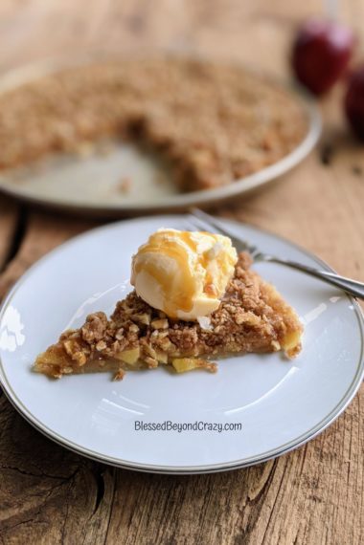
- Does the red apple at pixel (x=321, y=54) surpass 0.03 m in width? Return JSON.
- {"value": true}
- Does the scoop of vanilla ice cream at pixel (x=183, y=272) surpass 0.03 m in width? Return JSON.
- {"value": true}
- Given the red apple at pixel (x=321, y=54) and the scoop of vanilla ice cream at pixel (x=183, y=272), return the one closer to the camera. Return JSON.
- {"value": "scoop of vanilla ice cream"}
